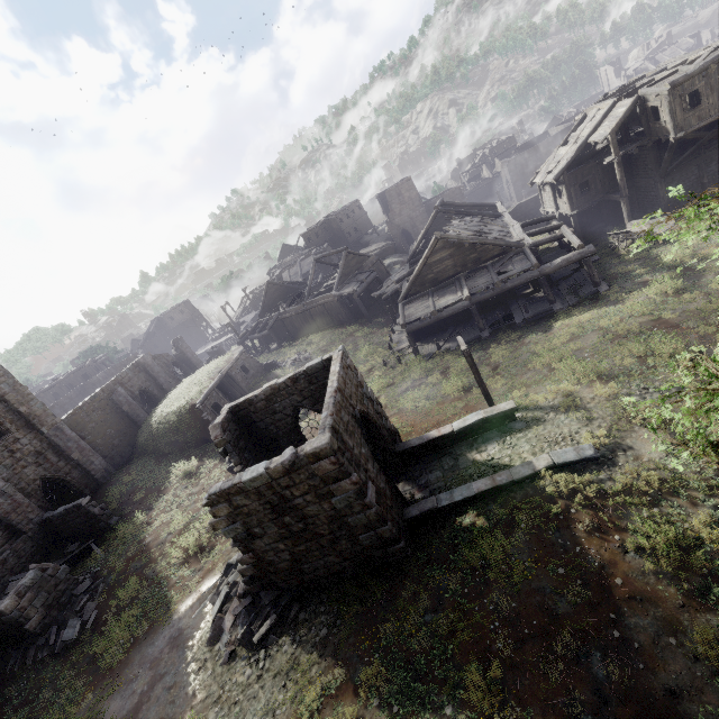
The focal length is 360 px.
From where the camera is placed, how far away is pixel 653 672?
6.39 metres

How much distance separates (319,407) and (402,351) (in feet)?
42.7

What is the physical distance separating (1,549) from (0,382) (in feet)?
30.6

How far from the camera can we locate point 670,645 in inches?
261

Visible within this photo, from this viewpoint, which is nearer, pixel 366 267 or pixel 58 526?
pixel 58 526

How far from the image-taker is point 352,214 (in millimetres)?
66688

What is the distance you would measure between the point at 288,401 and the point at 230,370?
15.3 meters

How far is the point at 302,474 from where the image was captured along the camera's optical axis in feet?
31.2

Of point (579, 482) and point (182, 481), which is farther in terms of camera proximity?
point (182, 481)

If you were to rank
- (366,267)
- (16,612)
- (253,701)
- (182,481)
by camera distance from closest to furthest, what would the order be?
(253,701), (16,612), (182,481), (366,267)

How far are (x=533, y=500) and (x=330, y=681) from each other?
22.6 feet

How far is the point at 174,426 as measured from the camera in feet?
80.3

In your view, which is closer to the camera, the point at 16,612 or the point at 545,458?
the point at 545,458

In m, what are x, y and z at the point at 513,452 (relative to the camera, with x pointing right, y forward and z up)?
(5.30, 12.34, -3.18)

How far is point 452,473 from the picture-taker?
13211 mm

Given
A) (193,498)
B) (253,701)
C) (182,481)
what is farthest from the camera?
(182,481)

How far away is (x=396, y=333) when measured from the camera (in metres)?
30.1

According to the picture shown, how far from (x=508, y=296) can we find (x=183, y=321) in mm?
68312

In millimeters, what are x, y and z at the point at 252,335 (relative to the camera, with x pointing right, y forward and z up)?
(-12749, 42719, 2870)

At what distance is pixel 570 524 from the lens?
909 cm

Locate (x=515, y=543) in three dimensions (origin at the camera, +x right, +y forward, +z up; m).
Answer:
(3.92, 9.05, -4.63)

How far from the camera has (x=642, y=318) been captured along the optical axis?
1623 cm

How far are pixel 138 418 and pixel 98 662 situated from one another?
1857 cm
